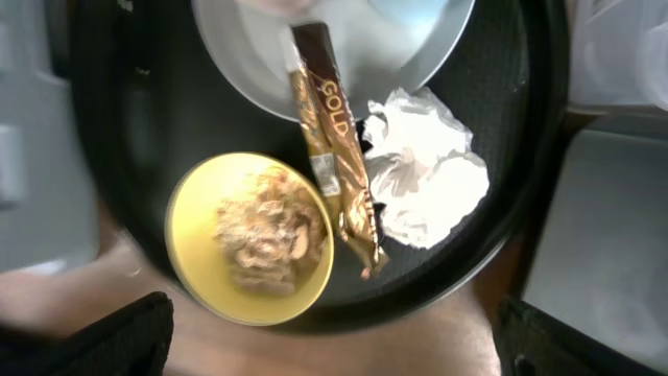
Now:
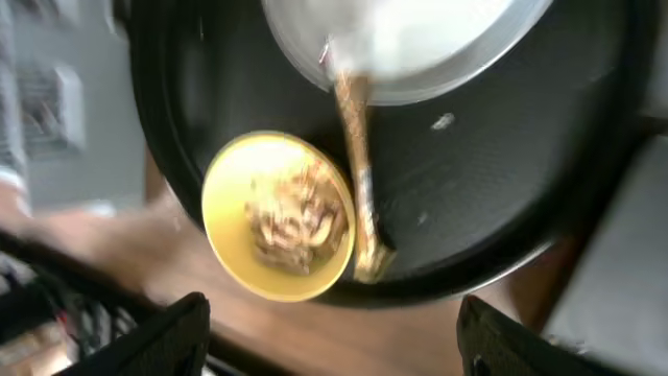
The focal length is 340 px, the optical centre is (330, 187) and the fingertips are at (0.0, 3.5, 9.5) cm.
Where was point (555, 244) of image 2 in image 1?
[510, 241]
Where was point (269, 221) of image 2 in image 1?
[242, 241]
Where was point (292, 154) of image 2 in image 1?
[257, 167]
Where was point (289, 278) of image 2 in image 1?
[271, 300]
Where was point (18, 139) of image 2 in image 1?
out of view
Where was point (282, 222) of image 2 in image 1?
[256, 240]
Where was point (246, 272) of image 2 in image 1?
[225, 300]
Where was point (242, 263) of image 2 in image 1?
[220, 292]
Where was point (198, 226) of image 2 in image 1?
[162, 269]
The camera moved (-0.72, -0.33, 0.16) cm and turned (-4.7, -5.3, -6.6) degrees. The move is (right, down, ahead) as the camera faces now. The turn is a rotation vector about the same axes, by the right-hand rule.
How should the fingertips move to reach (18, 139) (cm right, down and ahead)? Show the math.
In image 1: out of view, so can't triangulate
Estimated depth ≈ 23.6 cm
Right of the camera ≈ -22.0 cm
Down from the camera ≈ -3.4 cm
From the fingertips = (right, down, depth) − fingertips = (-22.0, -3.4, 23.6) − (0.0, 3.5, 9.5) = (-22.0, -6.9, 14.1) cm
Between the fingers? no
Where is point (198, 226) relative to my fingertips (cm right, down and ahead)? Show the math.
In image 1: (162, 269)
Lens distortion: small
With the camera's turn undone = (162, 269) rotated by (4.7, 5.3, 6.6) degrees = (195, 220)
Shift in y = 220 − 226 = -6 px, too small to triangulate
Estimated depth ≈ 30.2 cm
Right of the camera = (x − centre x) × depth ÷ focal length = (198 − 330) × 30.2 ÷ 340 = -11.7 cm
Down from the camera = (y − centre y) × depth ÷ focal length = (226 − 187) × 30.2 ÷ 340 = 3.5 cm
From the fingertips = (right, down, depth) − fingertips = (-11.7, 3.5, 30.2) − (0.0, 3.5, 9.5) = (-11.7, 0.0, 20.7) cm
Between the fingers? no
